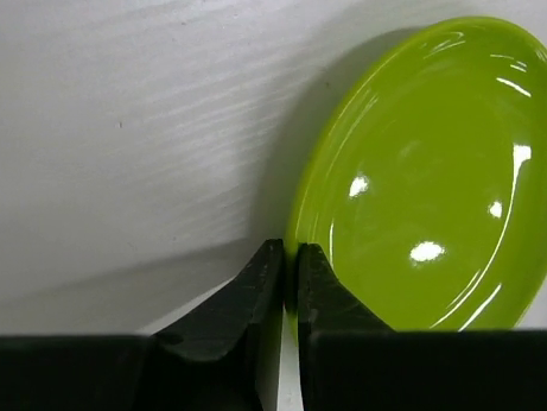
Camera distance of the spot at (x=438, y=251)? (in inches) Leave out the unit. 7.3
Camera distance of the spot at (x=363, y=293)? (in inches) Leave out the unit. 6.7
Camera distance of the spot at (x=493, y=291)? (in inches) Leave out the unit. 8.2
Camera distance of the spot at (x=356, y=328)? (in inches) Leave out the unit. 3.1
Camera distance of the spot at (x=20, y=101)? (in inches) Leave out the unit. 4.2
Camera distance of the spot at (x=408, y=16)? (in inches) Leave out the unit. 5.9
